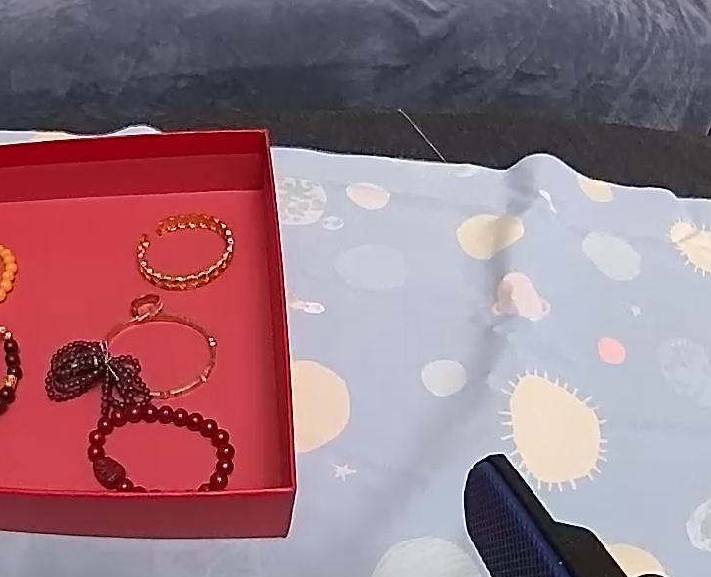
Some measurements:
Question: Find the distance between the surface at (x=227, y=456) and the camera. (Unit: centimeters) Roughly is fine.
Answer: 27cm

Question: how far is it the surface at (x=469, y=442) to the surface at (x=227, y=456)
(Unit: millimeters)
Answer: 115mm

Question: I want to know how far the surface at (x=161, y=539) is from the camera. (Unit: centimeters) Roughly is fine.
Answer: 24cm

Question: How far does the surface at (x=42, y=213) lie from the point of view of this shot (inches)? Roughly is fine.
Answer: 14in

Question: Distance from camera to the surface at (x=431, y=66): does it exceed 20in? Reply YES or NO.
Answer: YES

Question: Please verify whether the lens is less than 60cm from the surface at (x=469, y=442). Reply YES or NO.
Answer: YES

